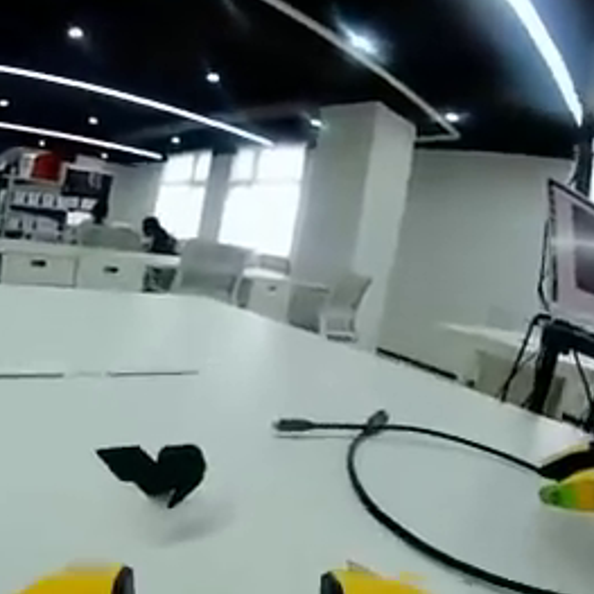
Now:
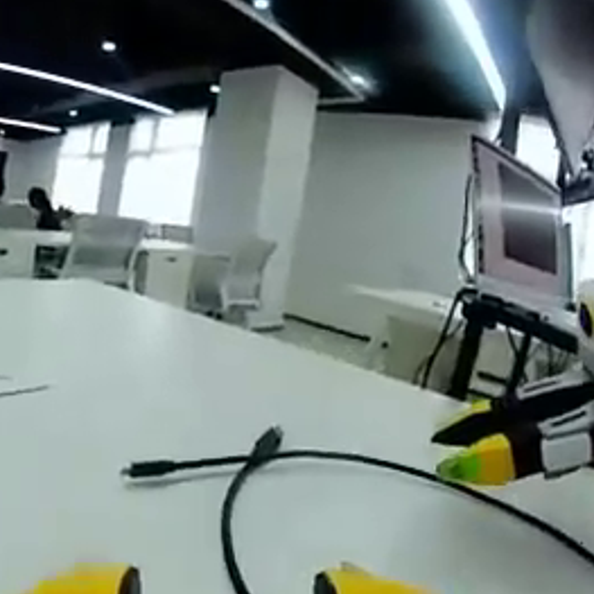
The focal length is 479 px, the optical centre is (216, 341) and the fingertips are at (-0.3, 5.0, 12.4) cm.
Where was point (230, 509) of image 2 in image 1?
[353, 463]
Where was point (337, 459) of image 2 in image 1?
[438, 437]
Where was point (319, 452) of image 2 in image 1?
[423, 429]
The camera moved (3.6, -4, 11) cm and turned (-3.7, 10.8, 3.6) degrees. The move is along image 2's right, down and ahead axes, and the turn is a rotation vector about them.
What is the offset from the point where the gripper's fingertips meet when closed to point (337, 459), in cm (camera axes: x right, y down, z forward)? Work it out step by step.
Same point in image 1: (438, 437)
Lens distortion: noticeable, but triangulation still works here
Corrected for the turn = (438, 437) rotated by (3.7, -10.8, -3.6) degrees = (339, 390)
Shift in y = 390 - 459 = -69 px
Pixels from centre = 390 - 341 = 49 px
Depth = (focal length * move down - pixels from centre * move ahead) / shift = (479 * (-4) - 49 * 11) / (-69) = (-1916 - 539) / (-69) = -2455 / (-69) = 35.6 cm
Right of the camera: about 9.4 cm
Down from the camera: about 9.2 cm
Offset = (right, down, depth) - fingertips = (9.4, 9.2, 35.6) - (-0.3, 5.0, 12.4) = (9.7, 4.2, 23.2) cm
Between the fingers? no
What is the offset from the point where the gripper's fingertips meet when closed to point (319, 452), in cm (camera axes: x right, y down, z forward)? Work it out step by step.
Same point in image 1: (423, 429)
Lens distortion: noticeable, but triangulation still works here
Corrected for the turn = (423, 429) rotated by (3.7, -10.8, -3.6) degrees = (325, 383)
Shift in y = 383 - 452 = -69 px
Pixels from centre = 383 - 341 = 42 px
Depth = (focal length * move down - pixels from centre * move ahead) / shift = (479 * (-4) - 42 * 11) / (-69) = (-1916 - 462) / (-69) = -2378 / (-69) = 34.5 cm
Right of the camera: about 7.7 cm
Down from the camera: about 8.3 cm
Offset = (right, down, depth) - fingertips = (7.7, 8.3, 34.5) - (-0.3, 5.0, 12.4) = (8.0, 3.3, 22.1) cm
Between the fingers? no
